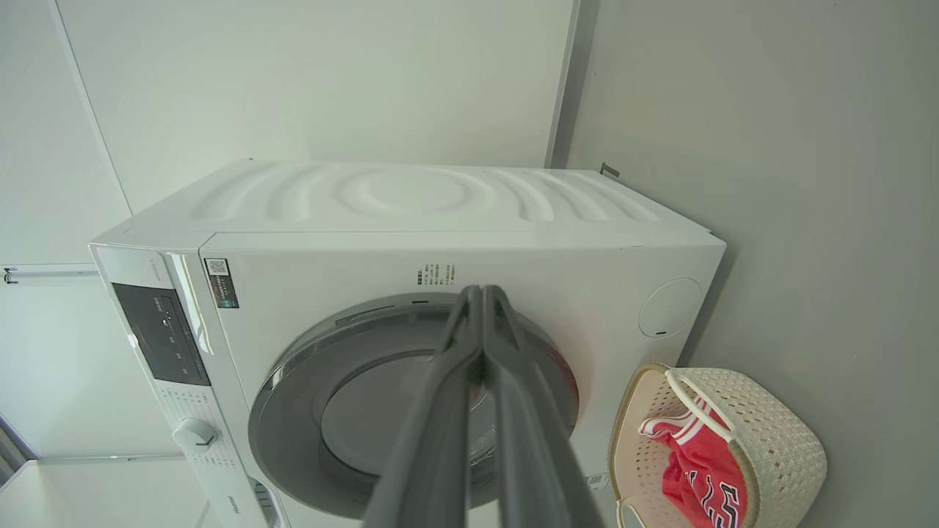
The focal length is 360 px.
will need to grip the white dial, how wide is it
I need it in centimeters.
5.2
Who's farther from the camera here, the basket or the white dial?
white dial
Now find how far the white dial at (x=194, y=435) is from the basket at (x=777, y=452). I need it in centimeters.
71.9
